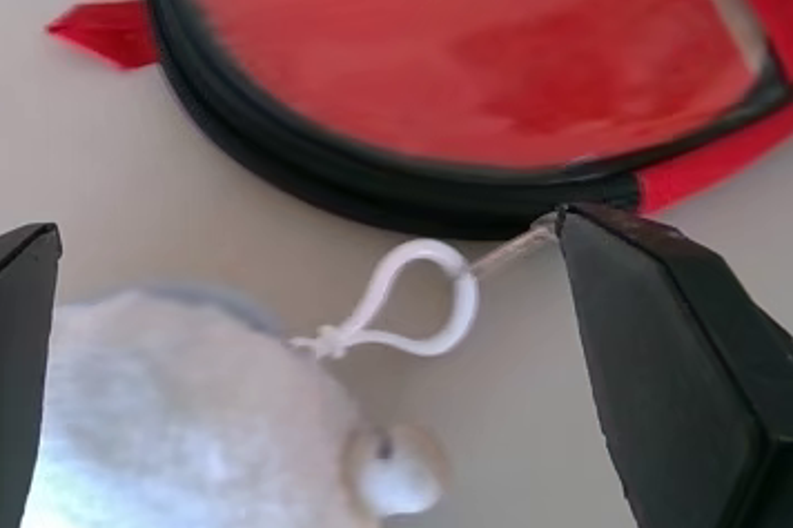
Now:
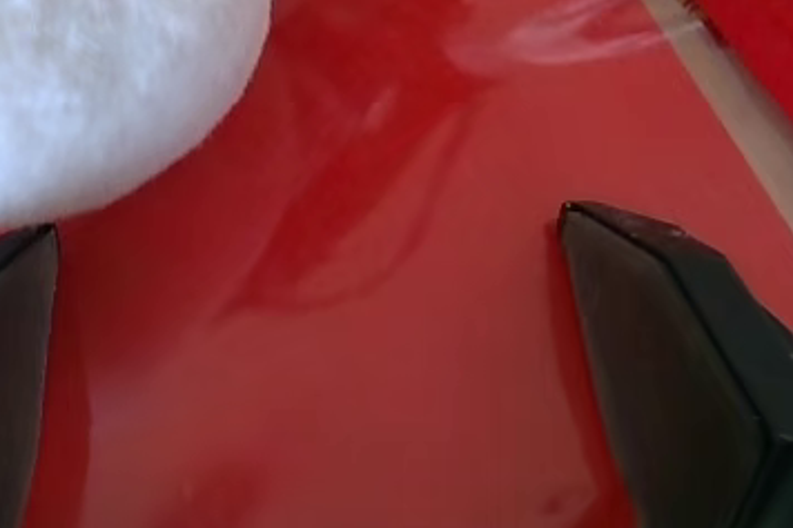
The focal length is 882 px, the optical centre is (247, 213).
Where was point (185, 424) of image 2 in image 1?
[397, 89]
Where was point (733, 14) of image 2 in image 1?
out of view
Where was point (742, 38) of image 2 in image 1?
out of view
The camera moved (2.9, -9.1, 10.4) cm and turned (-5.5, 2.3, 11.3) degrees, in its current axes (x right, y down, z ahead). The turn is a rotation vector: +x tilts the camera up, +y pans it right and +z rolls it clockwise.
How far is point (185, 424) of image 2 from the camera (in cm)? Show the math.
In image 1: (397, 89)
Lens distortion: small
Without the rotation = (397, 89) rotated by (5.5, -2.3, -11.3) degrees = (328, -21)
Parallax in y = -21 − 424 = -445 px
Pixels from centre = -21 − 213 = -234 px
Depth = (focal length × move down − pixels from centre × move ahead) ÷ parallax = (882 × (-9.1) − (-234) × 10.4) ÷ (-445) = (-8026.2 − (-2433.6)) ÷ (-445) = -5592.6 ÷ (-445) = 12.6 cm
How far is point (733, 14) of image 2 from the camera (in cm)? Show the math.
In image 1: out of view, so can't triangulate
Depth by eye ≈ 14.0 cm
